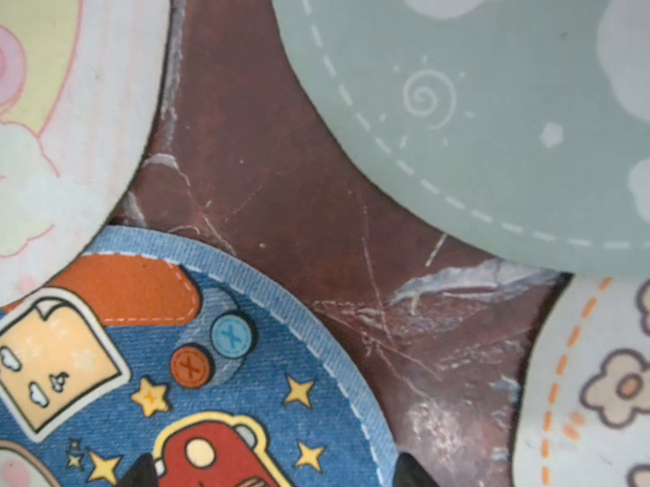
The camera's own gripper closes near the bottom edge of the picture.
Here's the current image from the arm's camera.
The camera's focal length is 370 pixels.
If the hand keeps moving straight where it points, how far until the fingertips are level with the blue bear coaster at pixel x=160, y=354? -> 30mm
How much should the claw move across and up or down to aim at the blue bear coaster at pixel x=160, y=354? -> 36mm left and 12mm up
